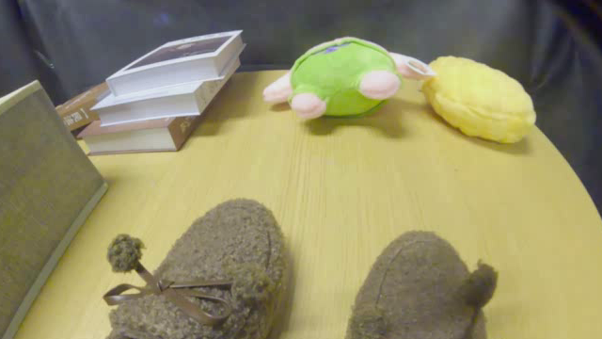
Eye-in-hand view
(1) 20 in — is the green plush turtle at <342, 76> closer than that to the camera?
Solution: Yes
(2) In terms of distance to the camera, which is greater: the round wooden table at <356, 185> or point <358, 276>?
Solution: round wooden table at <356, 185>
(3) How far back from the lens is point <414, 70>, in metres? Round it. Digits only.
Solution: 0.39
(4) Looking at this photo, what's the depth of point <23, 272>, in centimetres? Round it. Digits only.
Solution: 19
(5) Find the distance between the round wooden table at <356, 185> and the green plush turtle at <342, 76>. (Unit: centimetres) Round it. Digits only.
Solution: 15
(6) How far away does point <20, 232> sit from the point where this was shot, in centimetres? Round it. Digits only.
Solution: 19
